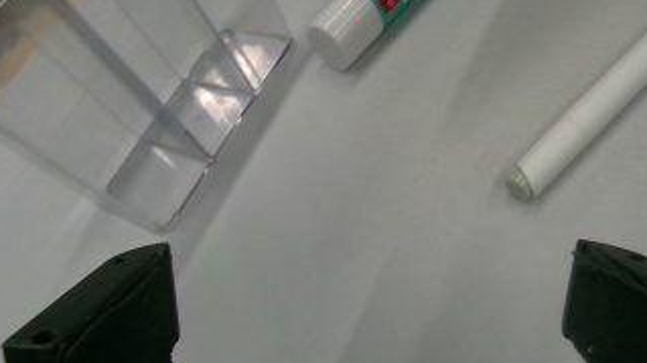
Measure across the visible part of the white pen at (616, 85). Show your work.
Physical size: about 1.3 cm
Endpoints: (604, 73), (631, 100)
Size in the image = sqrt((631 - 604)^2 + (100 - 73)^2) = 38 px
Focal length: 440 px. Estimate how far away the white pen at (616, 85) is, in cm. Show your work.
Depth = focal length * physical size / size in the image = 440 * 1.3 / 38 = 15.1 cm
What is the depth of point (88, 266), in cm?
21.2
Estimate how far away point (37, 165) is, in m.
0.265
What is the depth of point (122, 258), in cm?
8.4
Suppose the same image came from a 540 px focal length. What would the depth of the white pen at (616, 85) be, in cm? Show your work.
Depth = focal length * physical size / size in the image = 540 * 1.3 / 38 = 18.5 cm
